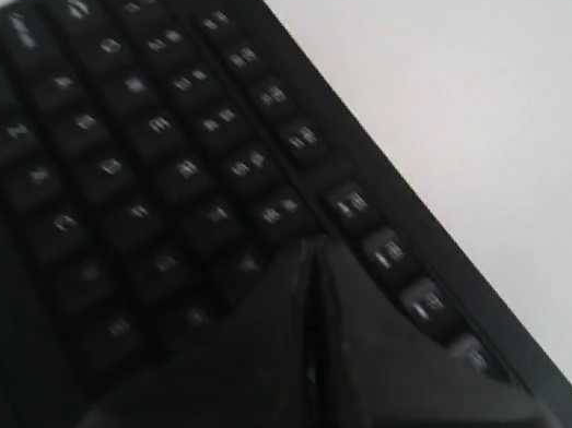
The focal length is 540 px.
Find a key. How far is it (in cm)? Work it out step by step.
Position in the image: (85, 284)
Endpoints: (73, 267), (93, 305)
Apparent size = √((93 − 73)² + (305 − 267)²) = 43 px
True size ≈ 1.3 cm
Distance = focal length × true size / apparent size = 540 × 1.3 / 43 = 16.3 cm
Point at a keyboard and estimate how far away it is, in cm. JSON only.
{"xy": [151, 138], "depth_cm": 17.1}
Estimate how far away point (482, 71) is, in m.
0.208
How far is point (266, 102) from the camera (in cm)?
17.6
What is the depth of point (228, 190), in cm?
16.6
